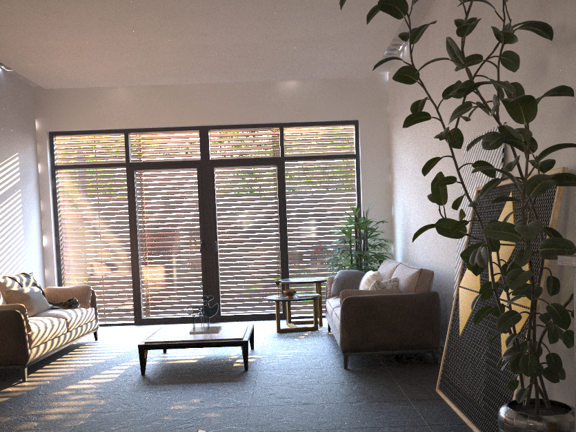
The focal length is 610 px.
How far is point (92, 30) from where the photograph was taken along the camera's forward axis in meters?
6.38

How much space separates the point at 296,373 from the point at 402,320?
3.60 ft

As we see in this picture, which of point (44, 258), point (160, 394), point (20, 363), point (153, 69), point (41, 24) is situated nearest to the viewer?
point (160, 394)

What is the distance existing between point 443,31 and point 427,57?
2.25 ft

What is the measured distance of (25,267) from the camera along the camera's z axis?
8.30 metres

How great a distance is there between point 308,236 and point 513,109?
22.0ft

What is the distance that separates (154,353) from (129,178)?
327 centimetres

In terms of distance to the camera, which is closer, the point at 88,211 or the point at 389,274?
the point at 389,274

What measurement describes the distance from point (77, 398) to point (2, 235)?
3556 mm

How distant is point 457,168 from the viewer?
334 centimetres

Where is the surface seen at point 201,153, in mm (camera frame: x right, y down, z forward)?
(-1270, -908, 9117)

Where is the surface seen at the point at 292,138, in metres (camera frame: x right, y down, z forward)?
(0.07, -1.15, 9.20)

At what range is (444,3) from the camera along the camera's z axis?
5914 millimetres

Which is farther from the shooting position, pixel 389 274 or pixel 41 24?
pixel 389 274

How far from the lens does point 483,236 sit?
174 inches

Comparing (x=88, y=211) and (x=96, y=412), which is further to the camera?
(x=88, y=211)

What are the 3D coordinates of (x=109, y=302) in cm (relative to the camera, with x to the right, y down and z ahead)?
(-269, 131, 912)

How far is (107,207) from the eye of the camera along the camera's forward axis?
9166 millimetres

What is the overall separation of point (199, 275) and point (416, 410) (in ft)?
17.7

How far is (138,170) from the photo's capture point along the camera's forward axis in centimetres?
914

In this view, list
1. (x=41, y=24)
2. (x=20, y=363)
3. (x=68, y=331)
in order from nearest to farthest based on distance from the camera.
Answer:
(x=20, y=363) → (x=41, y=24) → (x=68, y=331)

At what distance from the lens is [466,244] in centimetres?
476

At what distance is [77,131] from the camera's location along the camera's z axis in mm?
9122
